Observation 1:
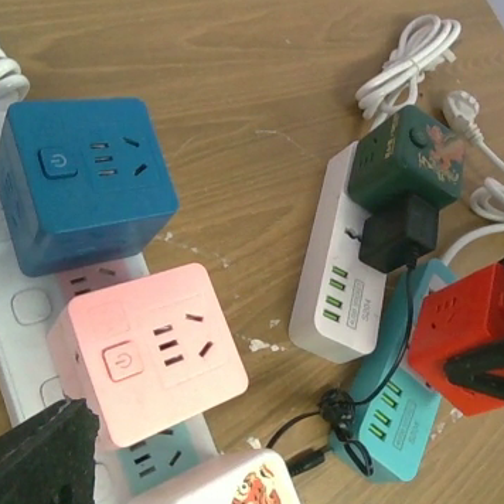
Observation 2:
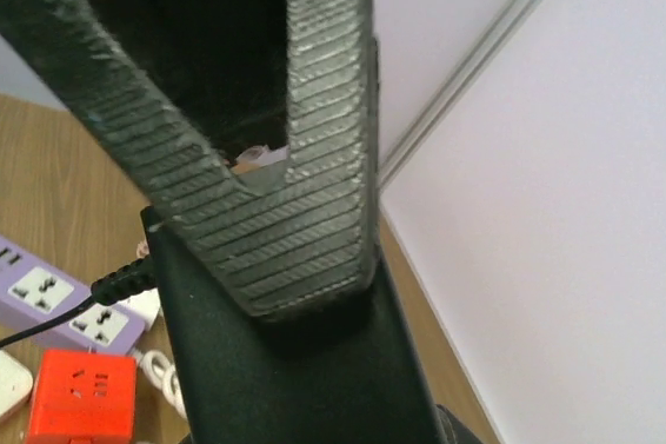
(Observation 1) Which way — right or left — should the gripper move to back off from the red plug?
Left

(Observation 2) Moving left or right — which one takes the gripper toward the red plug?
Left

